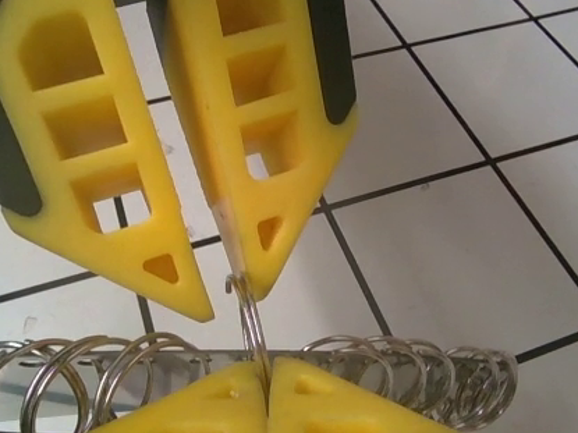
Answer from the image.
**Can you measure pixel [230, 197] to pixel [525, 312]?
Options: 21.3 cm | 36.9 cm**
21.3 cm

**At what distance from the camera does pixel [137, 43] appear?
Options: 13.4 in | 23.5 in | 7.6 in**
13.4 in

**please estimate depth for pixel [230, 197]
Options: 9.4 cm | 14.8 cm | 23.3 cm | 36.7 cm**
9.4 cm

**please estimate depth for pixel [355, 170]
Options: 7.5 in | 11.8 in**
11.8 in

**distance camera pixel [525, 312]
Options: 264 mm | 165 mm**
264 mm

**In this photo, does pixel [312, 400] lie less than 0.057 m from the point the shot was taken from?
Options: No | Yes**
No

